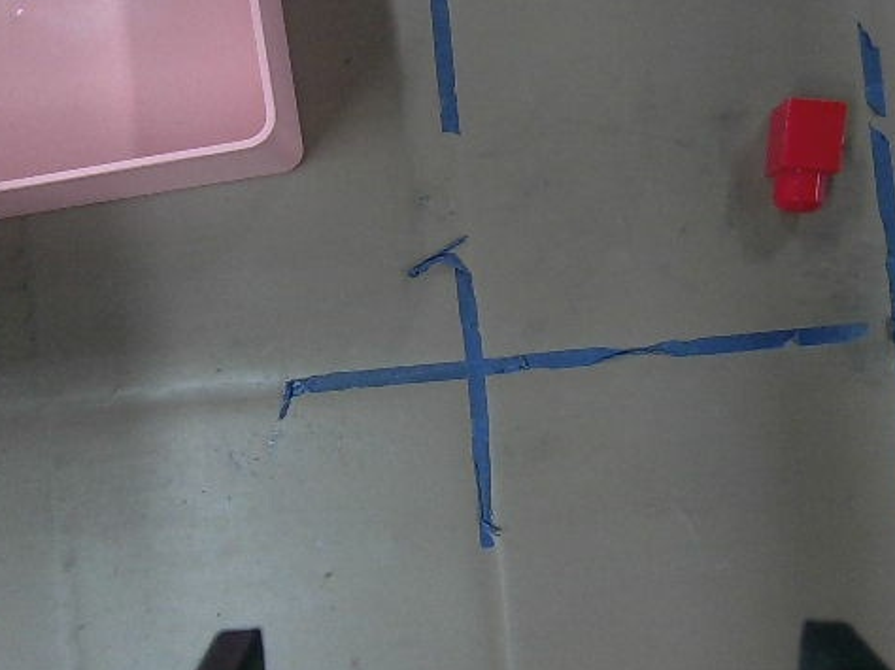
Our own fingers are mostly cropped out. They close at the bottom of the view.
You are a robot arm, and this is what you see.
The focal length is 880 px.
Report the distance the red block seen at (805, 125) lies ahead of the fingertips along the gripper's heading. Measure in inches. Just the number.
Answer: 12.5
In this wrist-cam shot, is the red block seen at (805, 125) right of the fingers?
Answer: yes
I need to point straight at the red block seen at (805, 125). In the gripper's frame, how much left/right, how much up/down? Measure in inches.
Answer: right 6.6; up 5.1
